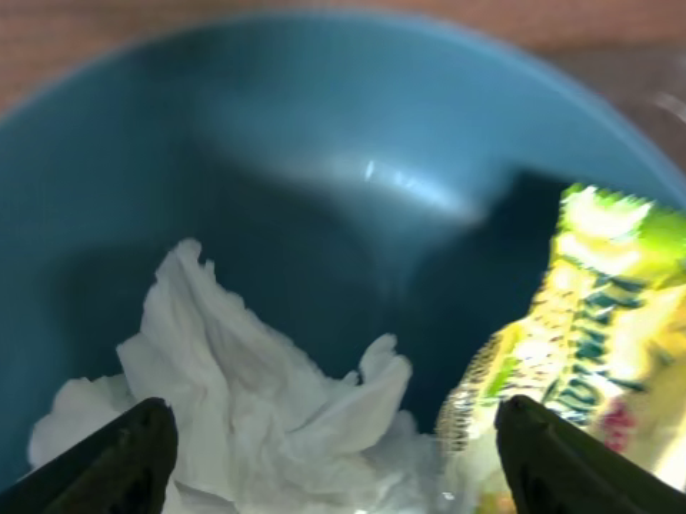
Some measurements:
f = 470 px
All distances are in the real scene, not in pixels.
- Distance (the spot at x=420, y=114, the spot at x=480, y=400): 7.3 cm
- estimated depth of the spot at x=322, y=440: 11.2 cm
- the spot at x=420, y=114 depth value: 12.2 cm
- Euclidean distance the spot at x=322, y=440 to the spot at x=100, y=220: 7.8 cm
